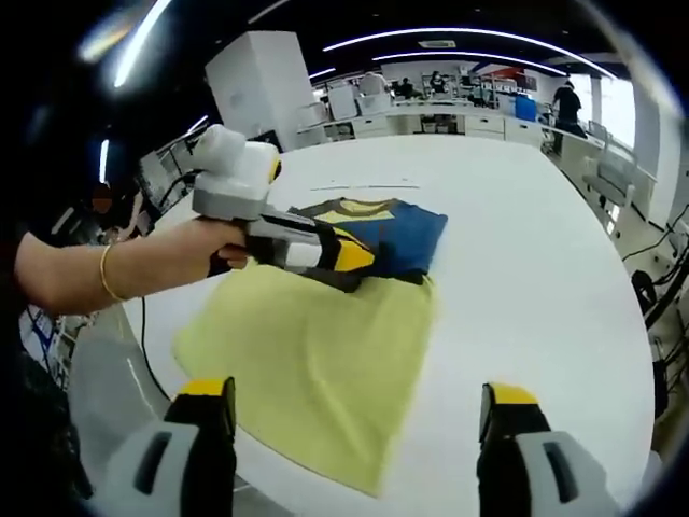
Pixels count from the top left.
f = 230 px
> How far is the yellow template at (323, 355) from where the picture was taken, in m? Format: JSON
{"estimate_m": 0.228}
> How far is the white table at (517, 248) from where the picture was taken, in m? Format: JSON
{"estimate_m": 0.270}
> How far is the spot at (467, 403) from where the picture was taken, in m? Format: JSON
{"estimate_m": 0.159}
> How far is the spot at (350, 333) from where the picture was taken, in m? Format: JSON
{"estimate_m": 0.241}
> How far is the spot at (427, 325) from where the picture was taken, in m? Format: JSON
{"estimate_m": 0.226}
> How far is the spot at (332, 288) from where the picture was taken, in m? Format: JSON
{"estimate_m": 0.296}
